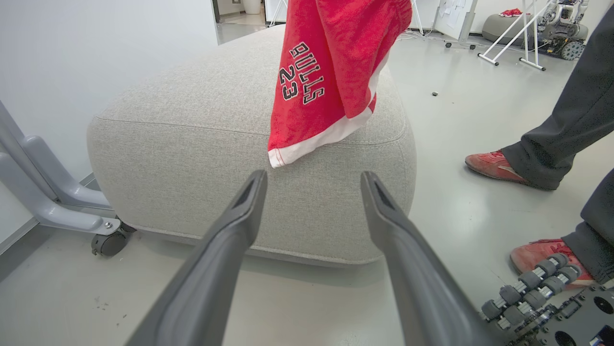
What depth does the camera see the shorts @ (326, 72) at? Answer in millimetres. 240 millimetres.
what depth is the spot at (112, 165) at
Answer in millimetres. 360 millimetres.
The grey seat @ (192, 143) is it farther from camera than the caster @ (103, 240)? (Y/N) N.
